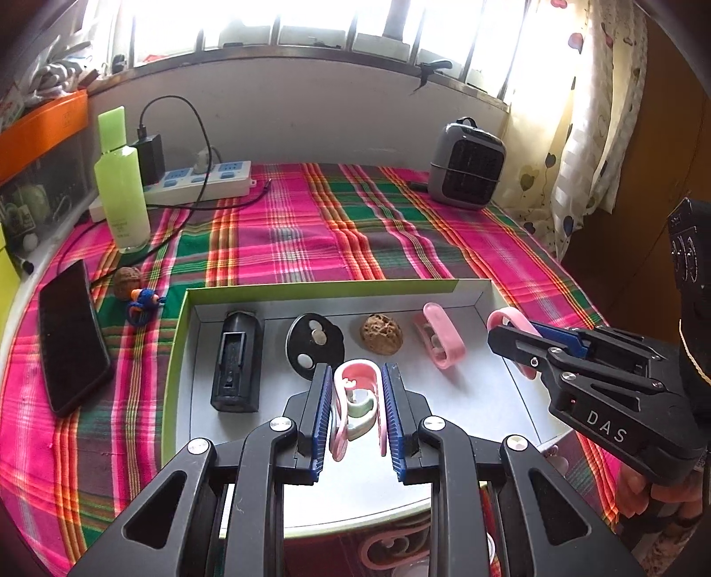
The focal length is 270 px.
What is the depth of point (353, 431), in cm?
10.2
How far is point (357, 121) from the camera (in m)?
0.459
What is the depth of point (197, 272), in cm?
21.2
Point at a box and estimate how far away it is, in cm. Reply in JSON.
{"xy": [482, 393], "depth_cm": 18.0}
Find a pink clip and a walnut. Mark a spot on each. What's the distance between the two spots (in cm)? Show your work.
Pink clip: pixel (445, 347), depth ≈ 17.6 cm
Walnut: pixel (381, 335), depth ≈ 17.4 cm
Difference across the image ≈ 4.5 cm
Depth difference = 17.6 − 17.4 = 0.2 cm
Straight-line distance = √(difference across the image² + depth difference²) = √(4.5² + 0.2²) = 4.5 cm
